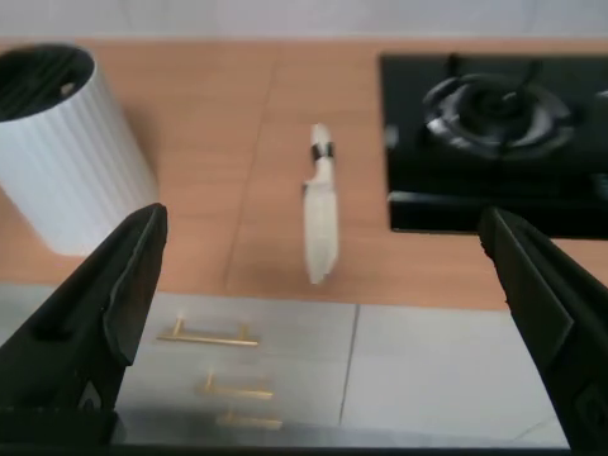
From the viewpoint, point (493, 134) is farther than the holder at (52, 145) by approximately 18.8 cm.
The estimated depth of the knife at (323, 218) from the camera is 48.5 cm.
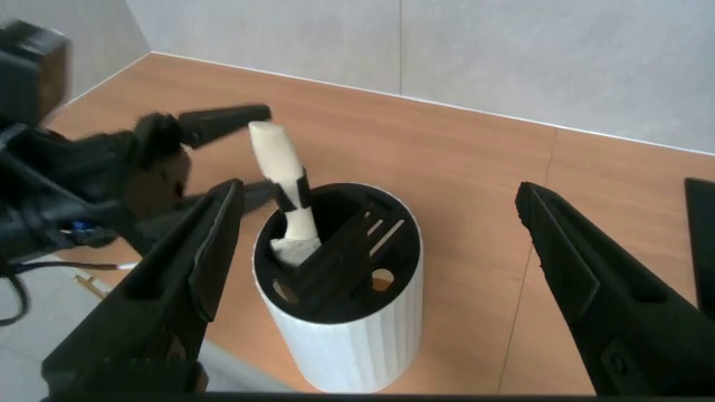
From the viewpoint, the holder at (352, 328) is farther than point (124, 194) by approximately 5.2 cm.
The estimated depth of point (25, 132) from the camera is 21.7 cm.
